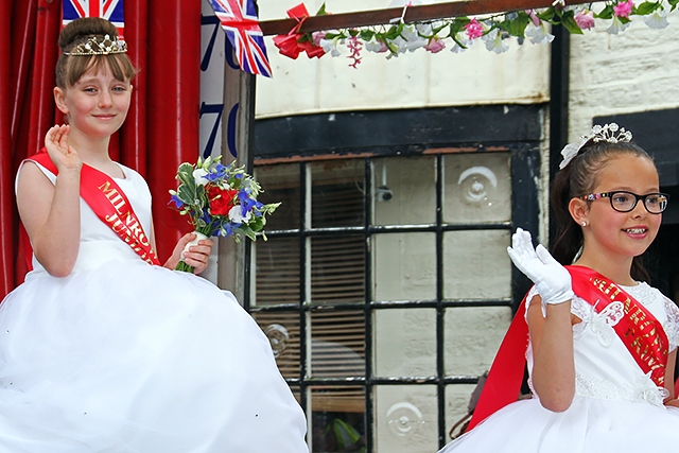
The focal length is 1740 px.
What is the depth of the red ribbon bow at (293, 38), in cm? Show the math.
Edge pixels: (297, 4), (319, 58)
Real size ≈ 21.5 cm
Size in the image = √((319 - 297)² + (58 - 4)²) = 58 px
Distance from the camera = focal length × real size / size in the image = 1740 × 21.5 / 58 = 645.0 cm
